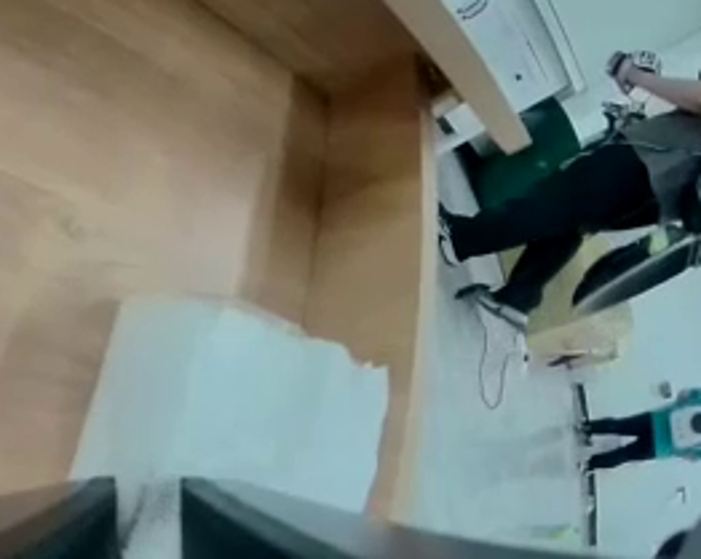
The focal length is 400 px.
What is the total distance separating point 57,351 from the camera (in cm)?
10.7

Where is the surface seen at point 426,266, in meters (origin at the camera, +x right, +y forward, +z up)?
(0.033, 0.190, 0.006)

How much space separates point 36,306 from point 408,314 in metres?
0.146

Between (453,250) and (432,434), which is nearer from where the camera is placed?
(432,434)

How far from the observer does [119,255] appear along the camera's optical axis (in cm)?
13.0

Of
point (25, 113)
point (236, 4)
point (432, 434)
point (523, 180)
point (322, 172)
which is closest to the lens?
point (25, 113)

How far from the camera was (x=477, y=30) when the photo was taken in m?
1.636

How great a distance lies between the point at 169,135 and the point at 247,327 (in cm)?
9.5

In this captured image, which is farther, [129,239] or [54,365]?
[129,239]

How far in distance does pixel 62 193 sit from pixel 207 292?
72 millimetres

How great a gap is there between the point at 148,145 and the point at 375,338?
0.128m

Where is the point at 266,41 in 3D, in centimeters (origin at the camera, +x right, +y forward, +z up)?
(-3.7, 21.0, 13.4)

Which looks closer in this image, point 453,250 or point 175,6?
point 175,6

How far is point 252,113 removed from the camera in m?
0.198

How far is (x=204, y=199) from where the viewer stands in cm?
16.6

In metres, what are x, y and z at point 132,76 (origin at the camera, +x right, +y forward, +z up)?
(-0.084, 0.143, 0.089)

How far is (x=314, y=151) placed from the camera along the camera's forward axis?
23.5 cm

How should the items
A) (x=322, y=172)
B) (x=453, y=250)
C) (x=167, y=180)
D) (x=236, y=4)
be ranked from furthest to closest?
1. (x=453, y=250)
2. (x=322, y=172)
3. (x=236, y=4)
4. (x=167, y=180)

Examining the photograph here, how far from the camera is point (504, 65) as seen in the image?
179.9cm

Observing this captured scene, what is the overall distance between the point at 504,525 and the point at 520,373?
839 millimetres

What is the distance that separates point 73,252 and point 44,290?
0.058 feet

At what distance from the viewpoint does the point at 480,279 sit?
78.66 inches

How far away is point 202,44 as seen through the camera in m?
0.177
